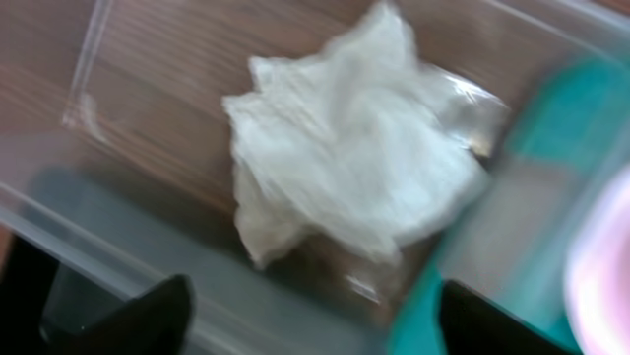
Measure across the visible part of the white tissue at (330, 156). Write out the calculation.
Real size ~ 14.3 cm
Opposite edges: (237, 198), (448, 105)
Size in the image = sqrt((448 - 237)**2 + (198 - 105)**2) = 231 px
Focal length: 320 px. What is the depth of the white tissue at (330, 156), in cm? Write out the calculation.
Depth = focal length * real size / size in the image = 320 * 14.3 / 231 = 19.8 cm
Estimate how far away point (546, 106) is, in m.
0.18
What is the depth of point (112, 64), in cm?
23.9
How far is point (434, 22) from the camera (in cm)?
19.7
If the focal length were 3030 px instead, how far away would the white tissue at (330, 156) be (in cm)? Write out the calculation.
Depth = focal length * real size / size in the image = 3030 * 14.3 / 231 = 187.6 cm
